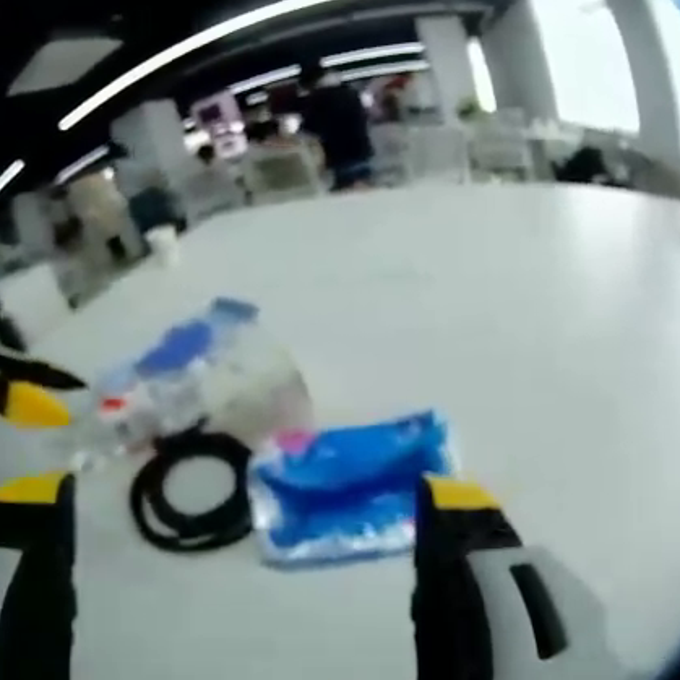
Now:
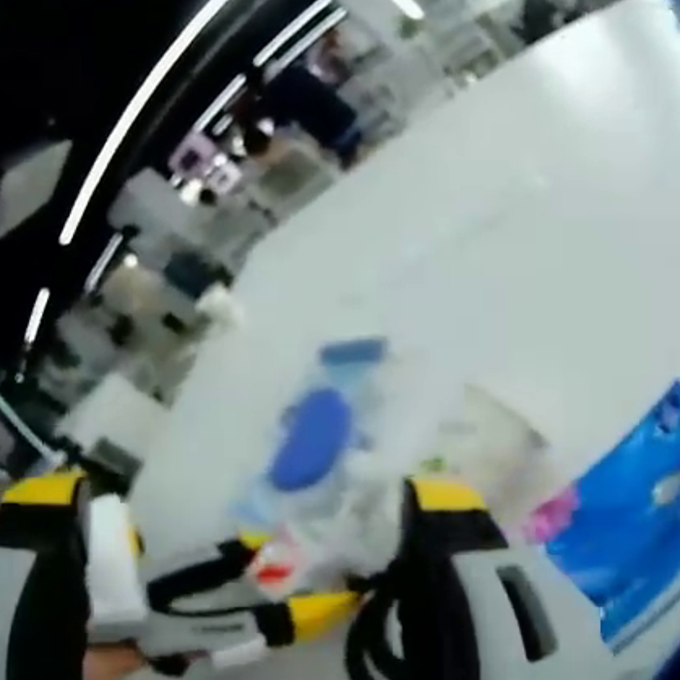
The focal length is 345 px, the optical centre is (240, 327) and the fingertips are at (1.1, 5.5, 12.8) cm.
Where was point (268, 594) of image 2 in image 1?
[100, 416]
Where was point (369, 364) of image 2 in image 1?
[239, 319]
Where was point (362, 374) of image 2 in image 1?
[231, 323]
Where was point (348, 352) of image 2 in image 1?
[230, 308]
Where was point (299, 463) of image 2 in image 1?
[161, 359]
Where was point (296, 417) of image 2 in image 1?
[174, 334]
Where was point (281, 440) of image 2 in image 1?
[156, 347]
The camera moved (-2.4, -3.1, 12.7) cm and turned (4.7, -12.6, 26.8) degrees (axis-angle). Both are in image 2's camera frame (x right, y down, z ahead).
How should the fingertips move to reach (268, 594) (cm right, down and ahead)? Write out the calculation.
Same point in image 1: (100, 416)
Lens distortion: too large to triangulate
Depth by eye ≈ 16.7 cm
Right of the camera ≈ 1.8 cm
Down from the camera ≈ 16.6 cm
Offset = (right, down, depth) - fingertips = (1.8, 16.6, 16.7) - (1.1, 5.5, 12.8) = (0.7, 11.1, 3.9) cm
Between the fingers? no
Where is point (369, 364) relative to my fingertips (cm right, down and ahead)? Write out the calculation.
Same point in image 1: (239, 319)
Lens distortion: too large to triangulate
Depth by eye ≈ 30.3 cm
Right of the camera ≈ 11.9 cm
Down from the camera ≈ 3.4 cm
Offset = (right, down, depth) - fingertips = (11.9, 3.4, 30.3) - (1.1, 5.5, 12.8) = (10.8, -2.1, 17.5) cm
Between the fingers? no
